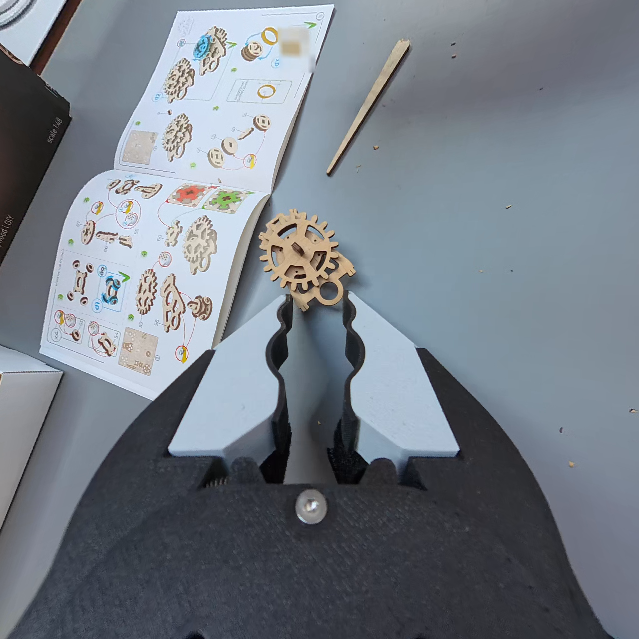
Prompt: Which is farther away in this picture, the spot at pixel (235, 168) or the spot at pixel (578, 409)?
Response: the spot at pixel (235, 168)

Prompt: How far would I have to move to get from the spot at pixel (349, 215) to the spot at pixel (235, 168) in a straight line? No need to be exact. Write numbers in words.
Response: nine centimetres

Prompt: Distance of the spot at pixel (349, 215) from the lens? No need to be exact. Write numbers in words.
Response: seventeen centimetres

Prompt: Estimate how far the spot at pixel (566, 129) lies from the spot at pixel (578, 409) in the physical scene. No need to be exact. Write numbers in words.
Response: fifteen centimetres

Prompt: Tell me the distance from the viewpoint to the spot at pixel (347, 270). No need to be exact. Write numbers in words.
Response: fifteen centimetres

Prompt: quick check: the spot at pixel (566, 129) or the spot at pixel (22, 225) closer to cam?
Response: the spot at pixel (566, 129)

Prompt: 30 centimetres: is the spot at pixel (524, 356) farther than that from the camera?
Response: no

